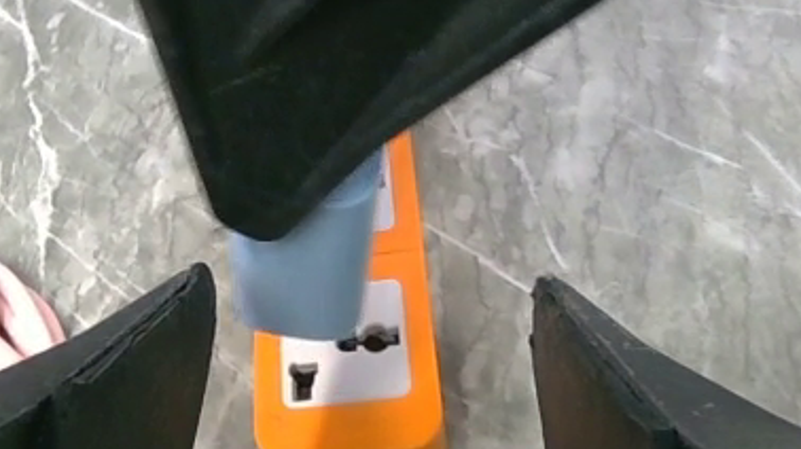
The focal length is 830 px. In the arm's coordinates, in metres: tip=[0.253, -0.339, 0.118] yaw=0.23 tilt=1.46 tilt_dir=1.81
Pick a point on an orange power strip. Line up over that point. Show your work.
Orange power strip: pixel (352, 403)
Where the gripper would land: (371, 294)
Error right in the image ≈ -0.014 m
Error up in the image ≈ 0.005 m, after correcting for the viewing angle (in raw pixels, the point is below the landing spot)
Image right, in the arm's axes = (cos(yaw), sin(yaw)) = (cos(0.23), sin(0.23)) = (0.974, 0.228)
Image up, in the arm's axes = (-sin(yaw), cos(yaw)) = (-0.228, 0.974)
Move = error right × image right + error up × image up = -0.014 × (0.974, 0.228) + 0.005 × (-0.228, 0.974) = (-0.015, 0.002) m
Target = tip + move = (0.253, -0.339) + (-0.015, 0.002) = (0.238, -0.337) m
Length of the move = √((-0.015)² + 0.002²) = 0.015 m
Lined up already (within 0.02 m)? 0.015 < 0.02, so yes
